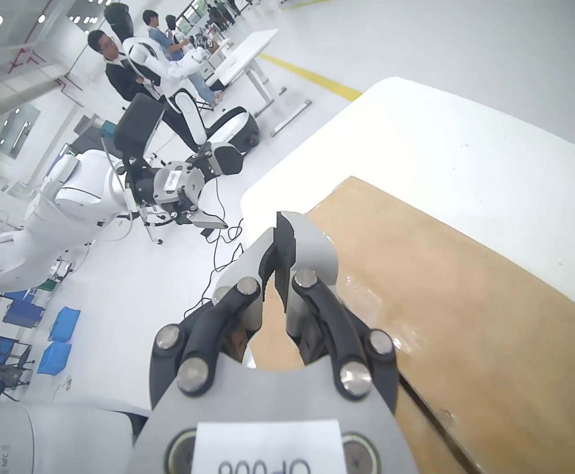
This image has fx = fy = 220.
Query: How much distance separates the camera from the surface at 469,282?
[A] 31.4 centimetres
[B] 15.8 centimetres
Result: B
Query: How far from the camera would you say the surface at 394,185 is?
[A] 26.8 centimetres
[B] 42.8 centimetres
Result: B
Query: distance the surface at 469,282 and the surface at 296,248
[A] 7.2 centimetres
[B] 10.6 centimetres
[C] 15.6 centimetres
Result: C
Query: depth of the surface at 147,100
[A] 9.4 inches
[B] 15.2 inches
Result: A
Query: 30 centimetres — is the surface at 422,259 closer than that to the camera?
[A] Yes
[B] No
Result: A
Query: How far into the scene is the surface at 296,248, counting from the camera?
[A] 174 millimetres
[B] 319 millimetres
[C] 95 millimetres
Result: C
